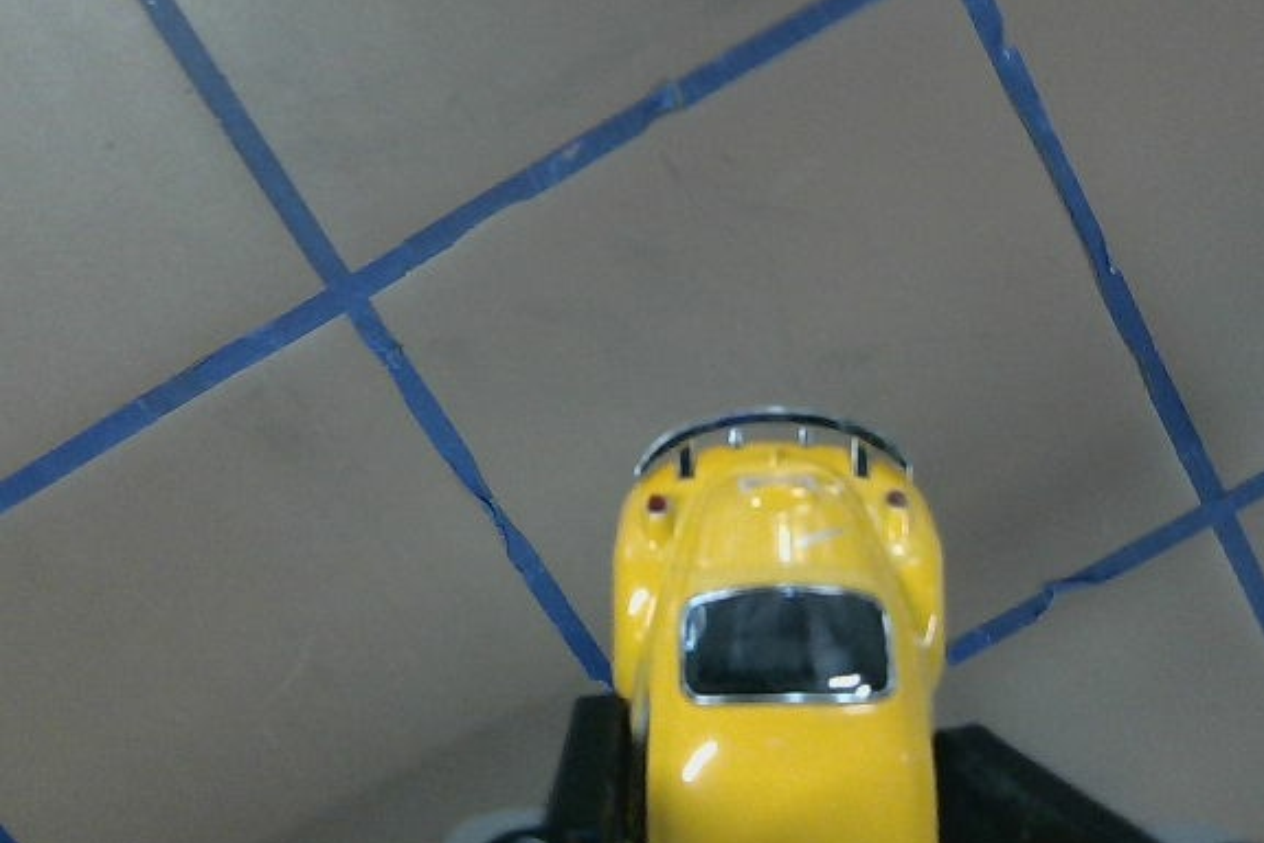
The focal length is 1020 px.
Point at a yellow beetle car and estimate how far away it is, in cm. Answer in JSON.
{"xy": [777, 556], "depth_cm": 14.3}
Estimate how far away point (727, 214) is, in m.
0.359
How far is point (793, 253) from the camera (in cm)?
36.4
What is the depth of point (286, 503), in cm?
37.5
